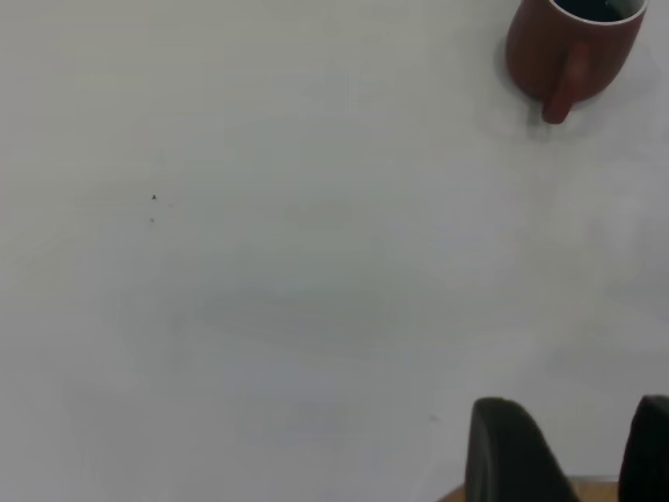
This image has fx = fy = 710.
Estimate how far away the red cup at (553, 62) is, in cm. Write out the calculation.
Actual span ≈ 9.0 cm
Edge pixels: (506, 62), (624, 62)
Span in pixels = 624 − 506 = 118 px
Distance = focal length × actual span / span in pixels = 710 × 9.0 / 118 = 54.2 cm
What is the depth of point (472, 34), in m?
0.609
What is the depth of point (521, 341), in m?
0.489
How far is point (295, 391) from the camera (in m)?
0.471
